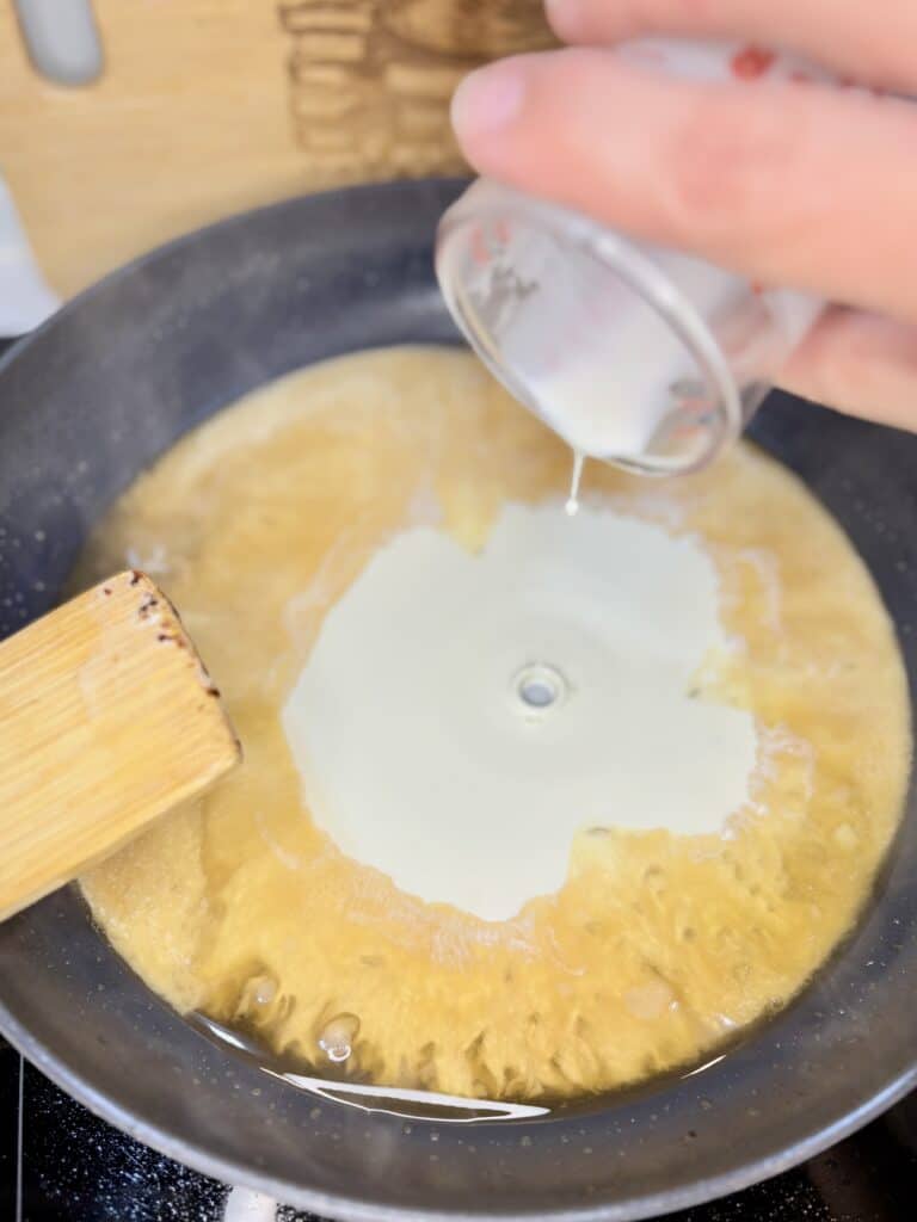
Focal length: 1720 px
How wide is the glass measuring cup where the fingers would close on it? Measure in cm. About 5.7 centimeters.
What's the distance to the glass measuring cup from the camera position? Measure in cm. About 28.4 centimeters.
